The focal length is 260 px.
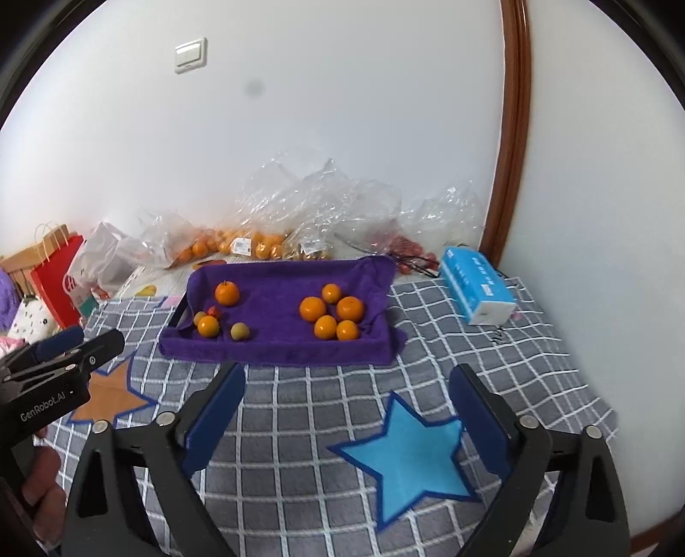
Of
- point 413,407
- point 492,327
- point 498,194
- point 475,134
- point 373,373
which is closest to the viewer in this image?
point 413,407

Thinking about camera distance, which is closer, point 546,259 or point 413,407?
point 413,407

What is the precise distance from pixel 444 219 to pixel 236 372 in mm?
570

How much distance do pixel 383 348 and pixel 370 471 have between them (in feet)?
0.527

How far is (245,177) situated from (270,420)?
0.533m

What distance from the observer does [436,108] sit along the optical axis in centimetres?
48.4

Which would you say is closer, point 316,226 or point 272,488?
point 272,488

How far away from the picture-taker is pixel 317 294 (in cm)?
46.0

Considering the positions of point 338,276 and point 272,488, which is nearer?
point 272,488

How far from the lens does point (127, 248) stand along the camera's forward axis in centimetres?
36.2

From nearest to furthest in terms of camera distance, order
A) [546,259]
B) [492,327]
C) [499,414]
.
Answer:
1. [499,414]
2. [492,327]
3. [546,259]

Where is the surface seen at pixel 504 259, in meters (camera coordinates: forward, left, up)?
(0.646, -0.441, 0.093)

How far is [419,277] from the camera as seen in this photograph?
52.4 cm

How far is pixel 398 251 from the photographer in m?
0.546

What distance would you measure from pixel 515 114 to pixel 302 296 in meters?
0.670

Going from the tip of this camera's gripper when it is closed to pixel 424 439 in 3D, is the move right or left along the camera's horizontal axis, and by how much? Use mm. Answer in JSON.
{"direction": "right", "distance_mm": 86}

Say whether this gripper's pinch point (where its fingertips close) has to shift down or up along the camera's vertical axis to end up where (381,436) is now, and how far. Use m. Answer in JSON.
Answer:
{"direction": "down", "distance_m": 0.124}

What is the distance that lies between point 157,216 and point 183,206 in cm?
18.3

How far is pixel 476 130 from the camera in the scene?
513 mm

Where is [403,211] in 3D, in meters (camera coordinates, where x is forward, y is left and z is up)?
(0.596, -0.134, 0.190)

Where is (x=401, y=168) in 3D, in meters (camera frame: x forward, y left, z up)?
(0.574, -0.130, 0.297)

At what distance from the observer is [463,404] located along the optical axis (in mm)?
96

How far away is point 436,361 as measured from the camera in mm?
333

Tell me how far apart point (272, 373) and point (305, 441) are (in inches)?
4.30

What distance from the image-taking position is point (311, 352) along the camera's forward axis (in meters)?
0.334

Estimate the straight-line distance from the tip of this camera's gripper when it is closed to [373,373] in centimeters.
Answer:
22.1

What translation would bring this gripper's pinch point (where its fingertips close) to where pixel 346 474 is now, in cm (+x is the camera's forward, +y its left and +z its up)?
(9.5, 0.2, -14.9)
